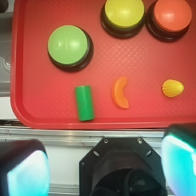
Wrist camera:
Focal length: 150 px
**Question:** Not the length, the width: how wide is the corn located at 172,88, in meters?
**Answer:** Best guess: 0.04 meters.

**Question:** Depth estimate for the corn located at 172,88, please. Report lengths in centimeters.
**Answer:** Somewhere near 27 centimeters.

